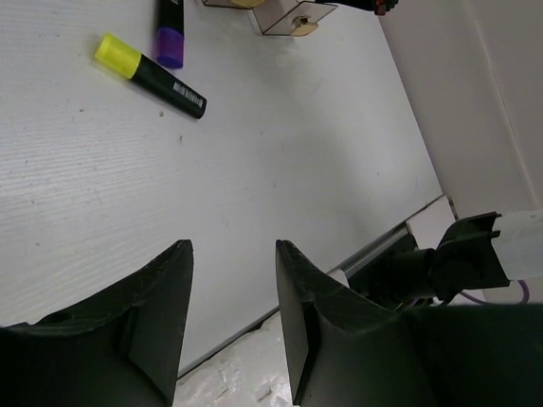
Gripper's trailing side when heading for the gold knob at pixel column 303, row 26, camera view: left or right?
Left.
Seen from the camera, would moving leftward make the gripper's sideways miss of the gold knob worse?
Yes.
